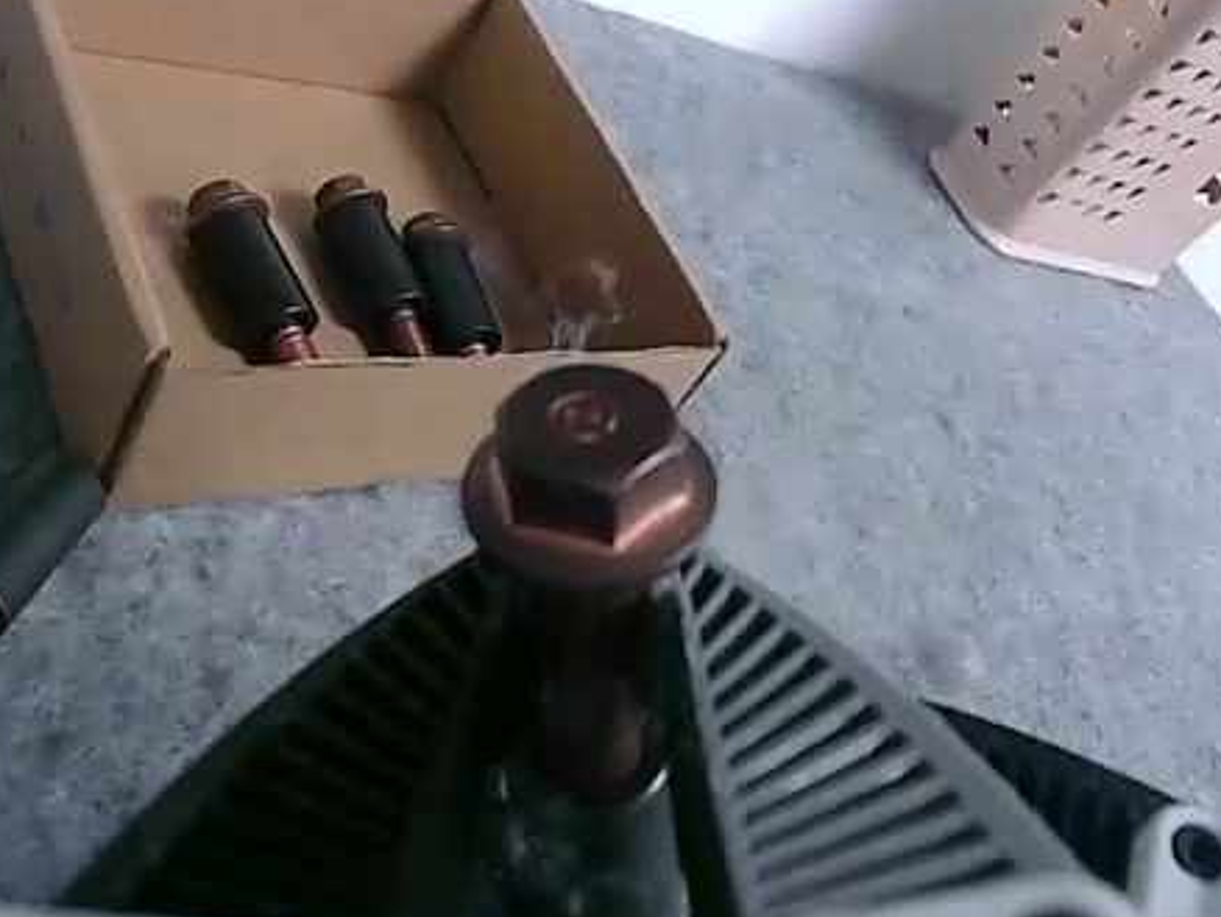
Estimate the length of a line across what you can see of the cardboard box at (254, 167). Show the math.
True size ≈ 16.2 cm
Edges: (6, 241), (567, 74)
Apparent size = √((567 − 6)² + (241 − 74)²) = 585 px
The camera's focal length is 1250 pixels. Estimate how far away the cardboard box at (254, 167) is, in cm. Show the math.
Distance = focal length × true size / apparent size = 1250 × 16.2 / 585 = 34.6 cm
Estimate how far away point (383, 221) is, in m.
0.337
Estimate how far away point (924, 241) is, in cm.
55.6
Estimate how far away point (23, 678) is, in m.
0.229
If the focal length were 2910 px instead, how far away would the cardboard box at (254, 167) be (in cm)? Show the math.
Distance = focal length × true size / apparent size = 2910 × 16.2 / 585 = 80.6 cm
